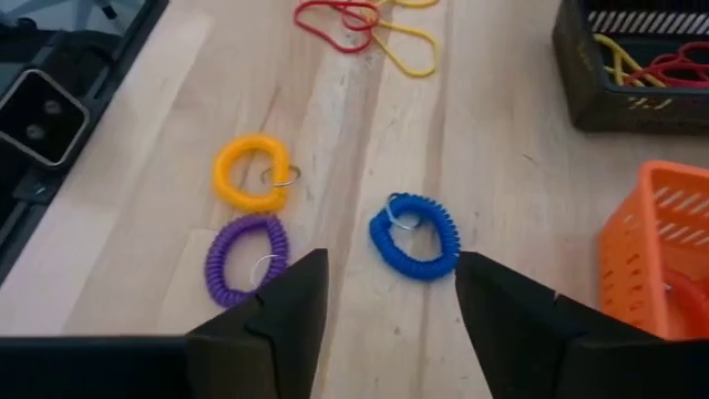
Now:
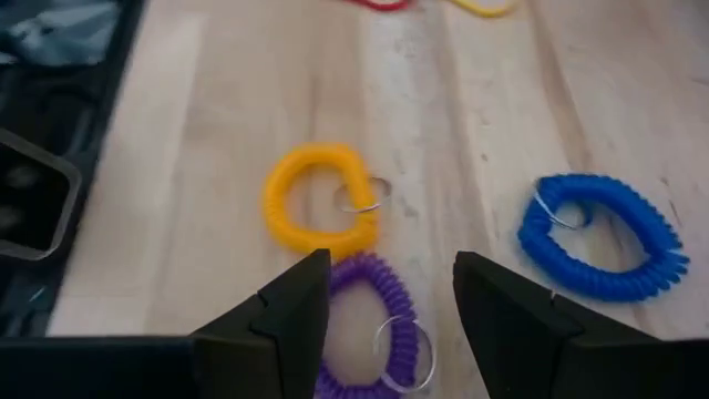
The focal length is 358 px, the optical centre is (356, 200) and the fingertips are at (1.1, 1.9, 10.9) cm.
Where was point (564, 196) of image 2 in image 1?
[406, 207]
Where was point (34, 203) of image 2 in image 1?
[55, 128]
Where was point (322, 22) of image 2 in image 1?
[297, 49]
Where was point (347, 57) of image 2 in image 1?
[305, 79]
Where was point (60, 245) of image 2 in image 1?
[65, 160]
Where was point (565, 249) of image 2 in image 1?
[394, 241]
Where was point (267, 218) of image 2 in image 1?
[213, 178]
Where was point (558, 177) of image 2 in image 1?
[405, 195]
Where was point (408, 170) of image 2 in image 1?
[318, 169]
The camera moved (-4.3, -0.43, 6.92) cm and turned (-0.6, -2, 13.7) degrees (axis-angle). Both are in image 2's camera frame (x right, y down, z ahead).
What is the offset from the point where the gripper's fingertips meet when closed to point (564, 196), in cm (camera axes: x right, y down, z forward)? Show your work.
Match in image 1: (406, 207)
Lens distortion: small
Without the rotation = (406, 207) rotated by (0.6, 2, -13.7) degrees = (418, 190)
Disparity in x = 418 - 564 = -146 px
Pixels from centre = 418 - 356 = 62 px
Depth = (focal length * move right - pixels from centre * move ahead) / disparity = (358 * (-4.3) - 62 * 6.92) / (-146) = (-1539.4 - 429.04) / (-146) = -1968.44 / (-146) = 13.5 cm
Right of the camera = (x - centre x) * depth / focal length = (564 - 356) * 13.5 / 358 = 7.8 cm
Down from the camera = (y - centre y) * depth / focal length = (196 - 200) * 13.5 / 358 = -0.2 cm
From the fingertips = (right, down, depth) - fingertips = (7.8, -0.2, 13.5) - (1.1, 1.9, 10.9) = (6.7, -2.1, 2.6) cm
Would the fingertips close on that exact spot? no
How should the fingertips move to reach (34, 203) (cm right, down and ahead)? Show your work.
Match in image 1: (55, 128)
Lens distortion: small
Without the rotation = (55, 128) rotated by (0.6, 2, -13.7) degrees = (67, 196)
Disparity in x = 67 - 34 = 33 px
Pixels from centre = 67 - 356 = -289 px
Depth = (focal length * move right - pixels from centre * move ahead) / disparity = (358 * (-4.3) - (-289) * 6.92) / 33 = (-1539.4 - (-1999.88)) / 33 = 460.48 / 33 = 14.0 cm
Right of the camera ≈ -12.8 cm
Down from the camera ≈ 0.1 cm
From the fingertips = (right, down, depth) - fingertips = (-12.8, 0.1, 14.0) - (1.1, 1.9, 10.9) = (-13.9, -1.8, 3.1) cm
Would the fingertips close on that exact spot? no
